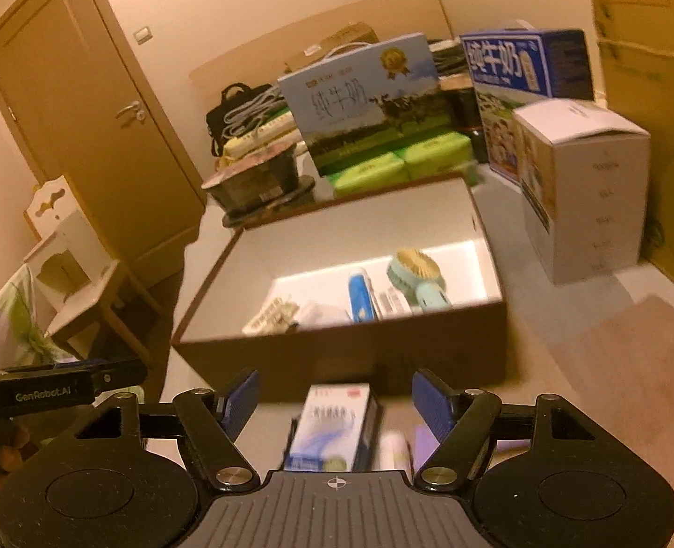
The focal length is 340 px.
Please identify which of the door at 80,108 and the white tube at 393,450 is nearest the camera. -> Closer: the white tube
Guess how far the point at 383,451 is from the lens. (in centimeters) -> About 27.7 centimeters.
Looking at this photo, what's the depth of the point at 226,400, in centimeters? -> About 9.2 centimeters from the camera.
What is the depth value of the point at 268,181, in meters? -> I'd say 0.647 meters.
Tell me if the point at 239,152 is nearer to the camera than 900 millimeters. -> No.
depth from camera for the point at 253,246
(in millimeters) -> Roughly 552 millimeters.
